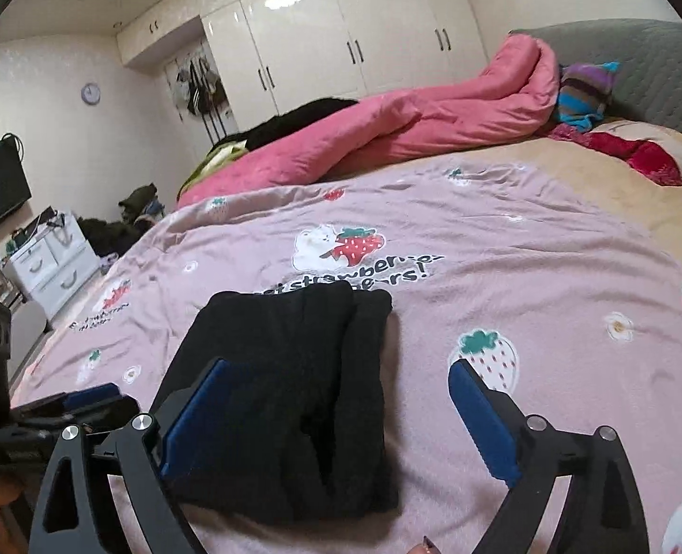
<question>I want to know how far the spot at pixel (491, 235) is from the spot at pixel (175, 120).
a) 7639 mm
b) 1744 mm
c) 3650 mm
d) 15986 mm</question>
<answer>c</answer>
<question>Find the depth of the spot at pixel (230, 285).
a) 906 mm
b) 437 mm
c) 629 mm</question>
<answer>b</answer>
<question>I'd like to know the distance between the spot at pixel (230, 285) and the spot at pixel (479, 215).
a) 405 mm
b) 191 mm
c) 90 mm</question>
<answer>a</answer>
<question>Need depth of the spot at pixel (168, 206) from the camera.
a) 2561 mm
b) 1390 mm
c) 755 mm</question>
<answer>a</answer>
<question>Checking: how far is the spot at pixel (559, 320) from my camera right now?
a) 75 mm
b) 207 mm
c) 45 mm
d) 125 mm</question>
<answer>b</answer>
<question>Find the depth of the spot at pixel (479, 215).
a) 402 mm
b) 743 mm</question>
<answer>a</answer>
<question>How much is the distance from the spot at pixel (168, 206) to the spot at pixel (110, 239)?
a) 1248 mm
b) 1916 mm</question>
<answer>a</answer>
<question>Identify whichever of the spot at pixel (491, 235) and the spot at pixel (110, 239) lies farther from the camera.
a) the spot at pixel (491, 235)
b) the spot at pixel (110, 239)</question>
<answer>b</answer>
